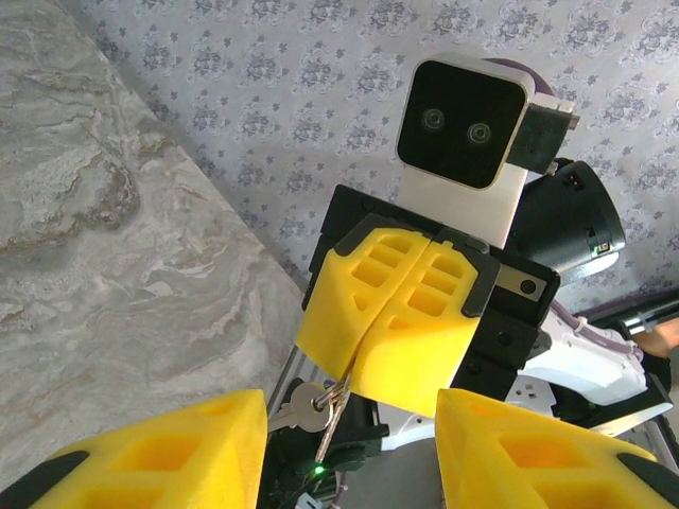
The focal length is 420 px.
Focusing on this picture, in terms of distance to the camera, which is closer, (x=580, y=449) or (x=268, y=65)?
(x=580, y=449)

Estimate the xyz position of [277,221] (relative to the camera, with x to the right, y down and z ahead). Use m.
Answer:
(-0.121, -0.061, 0.747)

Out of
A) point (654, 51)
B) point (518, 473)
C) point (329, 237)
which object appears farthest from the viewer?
point (654, 51)

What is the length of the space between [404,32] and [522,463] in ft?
2.025

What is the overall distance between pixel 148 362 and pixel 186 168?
32.2 centimetres

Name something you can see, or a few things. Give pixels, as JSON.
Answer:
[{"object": "key", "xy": [306, 408]}]

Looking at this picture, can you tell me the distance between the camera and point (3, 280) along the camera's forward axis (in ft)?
1.180

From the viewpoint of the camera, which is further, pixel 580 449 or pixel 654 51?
pixel 654 51

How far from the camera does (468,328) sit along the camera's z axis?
0.116 m

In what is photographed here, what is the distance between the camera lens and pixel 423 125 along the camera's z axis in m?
0.160

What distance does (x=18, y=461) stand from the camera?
1.020 ft

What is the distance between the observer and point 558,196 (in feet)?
0.734

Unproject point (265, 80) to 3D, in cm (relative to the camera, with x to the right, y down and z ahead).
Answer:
(-12.2, -27.1, 64.2)

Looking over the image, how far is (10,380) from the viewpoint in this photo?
0.330m

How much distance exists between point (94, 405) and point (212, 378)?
138mm

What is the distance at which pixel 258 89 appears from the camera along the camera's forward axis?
0.651 metres

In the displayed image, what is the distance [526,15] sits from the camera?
1.788 feet

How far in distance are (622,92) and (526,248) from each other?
491 millimetres
